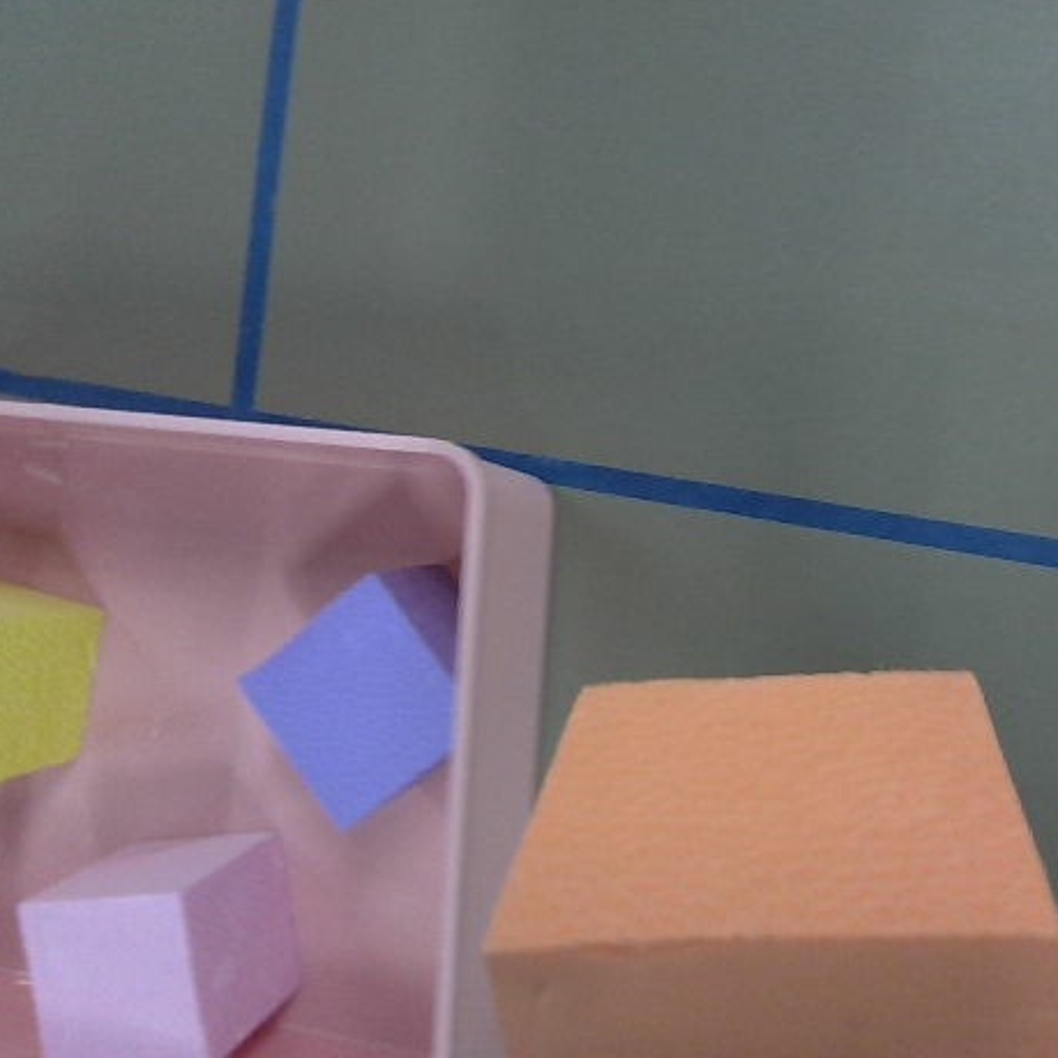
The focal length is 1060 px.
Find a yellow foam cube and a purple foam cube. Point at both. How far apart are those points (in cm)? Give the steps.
Yellow foam cube: pixel (26, 644), depth: about 39.0 cm
Purple foam cube: pixel (353, 694), depth: about 34.4 cm
Difference in the image plane: about 13.6 cm
Depth difference = 39.0 - 34.4 = 4.6 cm
Straight-line distance = sqrt(difference in the image plane^2 + depth difference^2) = sqrt(13.6^2 + 4.6^2) = 14.4 cm
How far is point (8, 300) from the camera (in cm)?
43.2
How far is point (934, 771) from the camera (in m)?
0.14
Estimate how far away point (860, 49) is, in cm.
37.4
